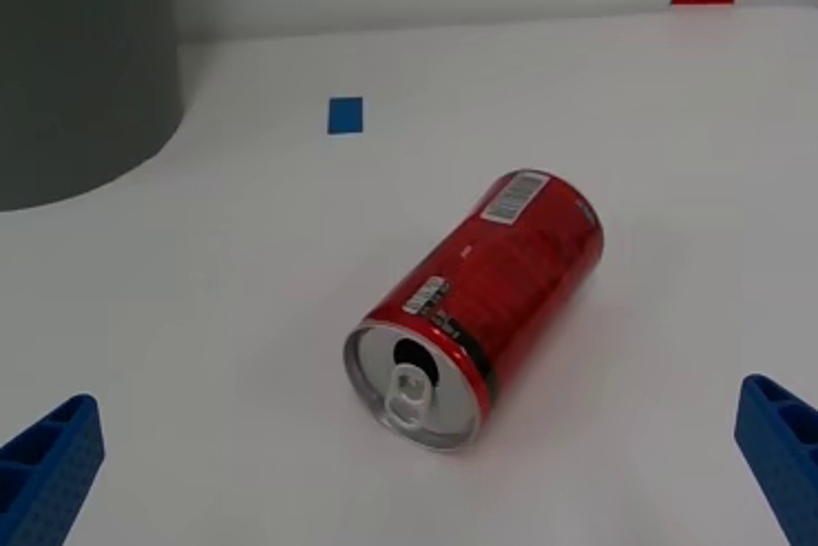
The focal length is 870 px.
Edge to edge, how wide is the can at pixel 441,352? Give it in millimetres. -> About 46 mm
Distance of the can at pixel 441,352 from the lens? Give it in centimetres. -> About 26.8 cm
